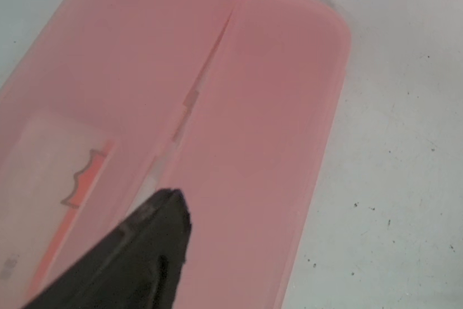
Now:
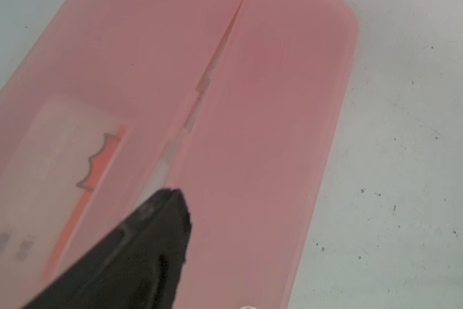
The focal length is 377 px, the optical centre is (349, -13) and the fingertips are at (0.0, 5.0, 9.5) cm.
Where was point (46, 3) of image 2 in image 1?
[34, 17]
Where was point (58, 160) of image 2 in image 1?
[44, 177]
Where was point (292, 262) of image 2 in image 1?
[283, 278]
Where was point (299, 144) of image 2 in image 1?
[290, 158]
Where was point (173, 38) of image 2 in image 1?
[161, 52]
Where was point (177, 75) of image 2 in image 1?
[165, 89]
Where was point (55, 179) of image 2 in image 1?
[40, 197]
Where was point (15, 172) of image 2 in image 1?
[0, 189]
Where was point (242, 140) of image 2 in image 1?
[231, 153]
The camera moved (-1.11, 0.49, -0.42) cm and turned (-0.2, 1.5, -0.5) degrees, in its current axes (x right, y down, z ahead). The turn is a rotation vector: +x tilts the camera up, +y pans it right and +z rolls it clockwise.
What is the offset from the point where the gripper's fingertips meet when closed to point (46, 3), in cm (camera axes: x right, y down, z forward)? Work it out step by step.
Match in image 1: (34, 17)
Lens distortion: small
With the camera's turn undone = (34, 17) rotated by (0.2, -1.5, 0.5) degrees = (17, 13)
Shift in x = 17 - 46 = -29 px
Pixels from centre = 17 - 349 = -332 px
Depth = (focal length · move right - pixels from centre · move ahead) / shift = (377 · (-1.11) - (-332) · (-0.42)) / (-29) = (-418.47 - 139.44) / (-29) = -557.91 / (-29) = 19.2 cm
Right of the camera = (x - centre x) · depth / focal length = (46 - 349) · 19.2 / 377 = -15.4 cm
Down from the camera = (y - centre y) · depth / focal length = (3 - (-13)) · 19.2 / 377 = 0.8 cm
Offset = (right, down, depth) - fingertips = (-15.4, 0.8, 19.2) - (0.0, 5.0, 9.5) = (-15.4, -4.2, 9.7) cm
Would the fingertips close on that exact spot? no
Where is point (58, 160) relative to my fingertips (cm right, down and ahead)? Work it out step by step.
Match in image 1: (44, 177)
Lens distortion: small
With the camera's turn undone = (44, 177) rotated by (0.2, -1.5, 0.5) degrees = (26, 177)
Shift in x = 26 - 58 = -32 px
Pixels from centre = 26 - 349 = -323 px
Depth = (focal length · move right - pixels from centre · move ahead) / shift = (377 · (-1.11) - (-323) · (-0.42)) / (-32) = (-418.47 - 135.66) / (-32) = -554.13 / (-32) = 17.3 cm
Right of the camera ≈ -13.4 cm
Down from the camera ≈ 7.4 cm
Offset = (right, down, depth) - fingertips = (-13.4, 7.4, 17.3) - (0.0, 5.0, 9.5) = (-13.4, 2.4, 7.8) cm
Would the fingertips close on that exact spot? no
